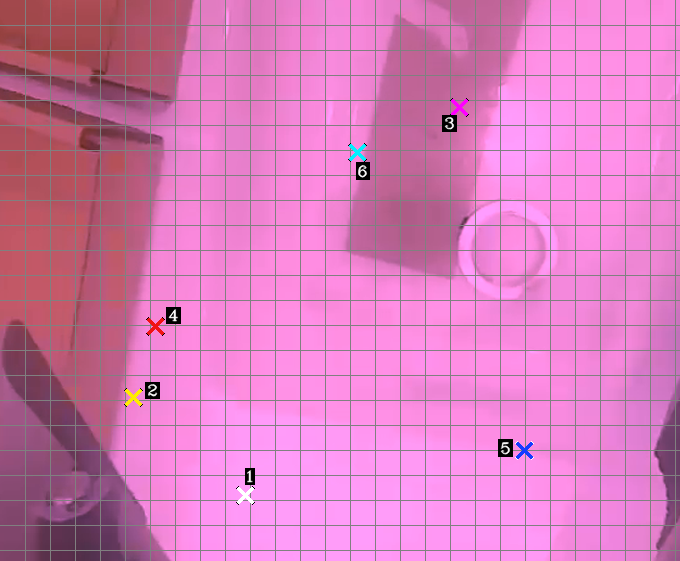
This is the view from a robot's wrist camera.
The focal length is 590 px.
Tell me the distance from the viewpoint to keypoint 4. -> 34.6 centimetres
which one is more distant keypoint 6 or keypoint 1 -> keypoint 1
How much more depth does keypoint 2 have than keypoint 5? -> 5.2 centimetres
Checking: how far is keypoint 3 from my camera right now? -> 28.8 centimetres
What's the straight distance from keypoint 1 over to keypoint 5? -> 16.9 centimetres
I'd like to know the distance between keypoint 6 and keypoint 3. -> 5.6 centimetres
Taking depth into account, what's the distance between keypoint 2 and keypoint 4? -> 4.8 centimetres
